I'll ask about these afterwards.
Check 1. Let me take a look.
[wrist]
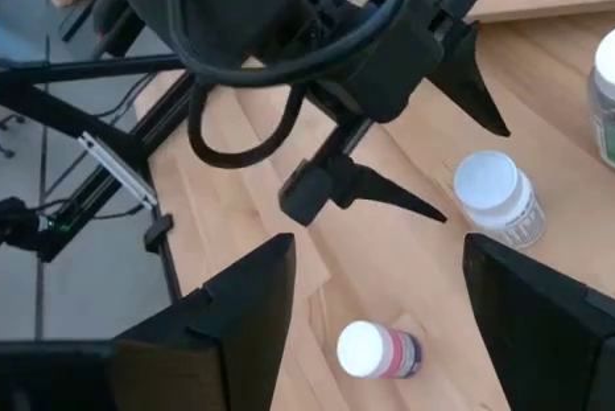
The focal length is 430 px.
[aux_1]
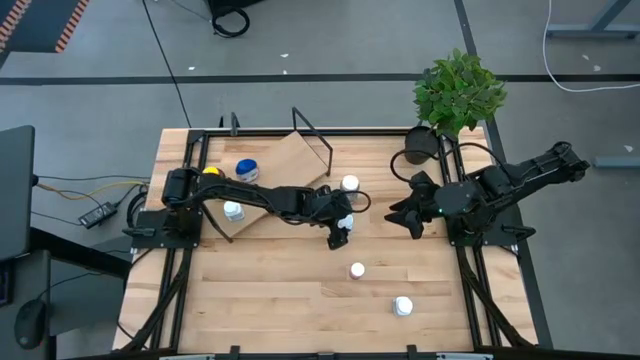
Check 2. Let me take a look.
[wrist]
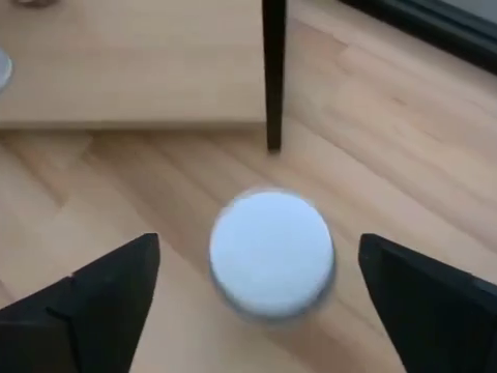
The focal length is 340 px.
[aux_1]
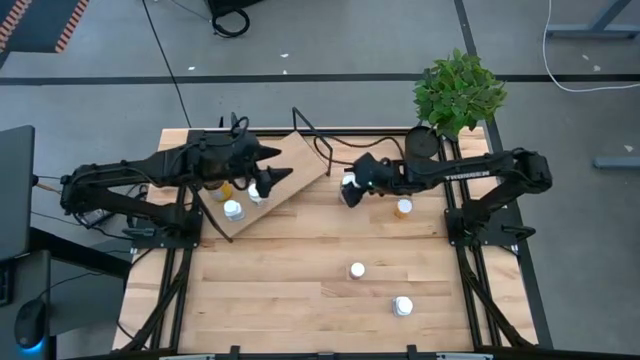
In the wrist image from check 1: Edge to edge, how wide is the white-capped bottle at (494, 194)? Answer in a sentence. From the image, the width of the white-capped bottle at (494, 194) is estimated at 4.9 cm.
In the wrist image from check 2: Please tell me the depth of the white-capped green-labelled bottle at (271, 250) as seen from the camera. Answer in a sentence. The camera is separated from the white-capped green-labelled bottle at (271, 250) by 13.6 cm.
